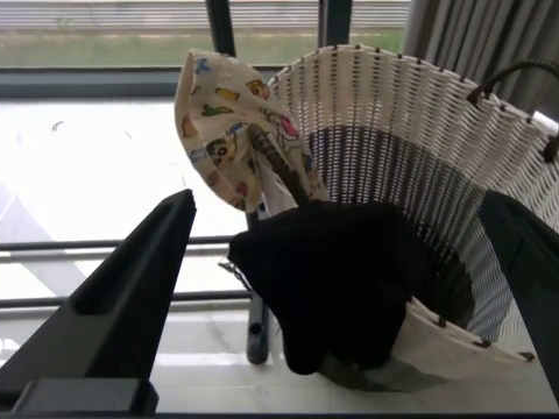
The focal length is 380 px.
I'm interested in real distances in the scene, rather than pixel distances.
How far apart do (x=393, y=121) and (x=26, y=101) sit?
1.250 m

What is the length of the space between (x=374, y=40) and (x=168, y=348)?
1096mm

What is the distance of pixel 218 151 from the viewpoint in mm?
391

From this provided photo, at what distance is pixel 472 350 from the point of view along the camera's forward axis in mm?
299

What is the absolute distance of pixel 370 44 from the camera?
48.71 inches

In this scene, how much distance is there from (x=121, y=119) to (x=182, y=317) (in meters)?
0.741

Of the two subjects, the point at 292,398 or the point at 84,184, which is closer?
the point at 292,398

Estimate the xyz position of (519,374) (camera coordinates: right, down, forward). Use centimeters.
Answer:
(46.5, 31.9, 68.8)

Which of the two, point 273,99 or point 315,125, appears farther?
point 315,125

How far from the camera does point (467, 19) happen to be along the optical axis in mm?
867

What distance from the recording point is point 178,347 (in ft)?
2.485

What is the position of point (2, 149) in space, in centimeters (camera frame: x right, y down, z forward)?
(-81.4, -17.8, 116.1)

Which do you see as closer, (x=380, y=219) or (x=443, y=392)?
(x=380, y=219)

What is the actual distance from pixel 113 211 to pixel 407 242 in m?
0.849

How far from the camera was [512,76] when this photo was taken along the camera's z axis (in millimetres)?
973

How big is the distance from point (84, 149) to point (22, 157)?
6.67 inches

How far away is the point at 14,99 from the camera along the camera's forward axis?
1.323 meters

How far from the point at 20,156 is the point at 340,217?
1168mm

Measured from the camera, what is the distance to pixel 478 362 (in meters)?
0.314

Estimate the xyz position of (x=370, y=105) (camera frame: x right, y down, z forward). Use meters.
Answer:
(0.167, -0.189, 0.672)

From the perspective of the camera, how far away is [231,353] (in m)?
0.746

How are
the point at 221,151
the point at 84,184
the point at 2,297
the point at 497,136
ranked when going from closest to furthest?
the point at 221,151
the point at 497,136
the point at 2,297
the point at 84,184

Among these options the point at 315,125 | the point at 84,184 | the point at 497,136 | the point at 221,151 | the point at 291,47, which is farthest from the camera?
the point at 291,47
